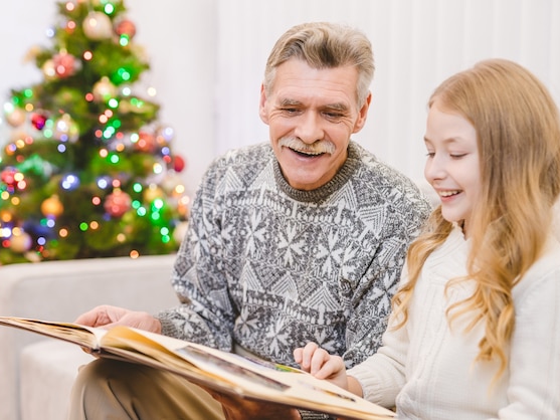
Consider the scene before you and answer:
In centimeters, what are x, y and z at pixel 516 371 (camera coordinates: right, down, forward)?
(33, 23, 104)

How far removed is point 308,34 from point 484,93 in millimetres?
498

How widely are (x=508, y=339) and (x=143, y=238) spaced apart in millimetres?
2196

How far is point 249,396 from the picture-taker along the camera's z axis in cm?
86

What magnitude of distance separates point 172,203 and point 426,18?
1.41 m

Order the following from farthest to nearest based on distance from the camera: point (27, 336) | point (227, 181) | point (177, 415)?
point (27, 336) > point (227, 181) > point (177, 415)

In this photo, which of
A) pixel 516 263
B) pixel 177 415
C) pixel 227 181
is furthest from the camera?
pixel 227 181

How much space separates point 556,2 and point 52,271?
5.39 ft

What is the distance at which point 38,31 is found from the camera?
11.7ft

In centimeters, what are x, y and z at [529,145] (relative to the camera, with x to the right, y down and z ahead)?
(37, -10, 111)

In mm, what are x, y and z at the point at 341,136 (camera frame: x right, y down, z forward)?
(127, -153, 1544)

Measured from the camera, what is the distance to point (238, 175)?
1.78 metres

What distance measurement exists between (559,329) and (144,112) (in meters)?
2.39

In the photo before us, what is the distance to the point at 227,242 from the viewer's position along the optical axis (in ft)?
5.78

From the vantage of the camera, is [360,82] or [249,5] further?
[249,5]

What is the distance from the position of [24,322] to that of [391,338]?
0.65 meters

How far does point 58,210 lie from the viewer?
295cm

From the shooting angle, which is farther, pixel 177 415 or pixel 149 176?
pixel 149 176

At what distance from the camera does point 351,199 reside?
160 cm

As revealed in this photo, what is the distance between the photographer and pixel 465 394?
3.65ft

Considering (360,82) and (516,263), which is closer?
(516,263)

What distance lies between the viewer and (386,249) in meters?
1.54

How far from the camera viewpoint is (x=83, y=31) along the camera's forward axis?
3045 millimetres
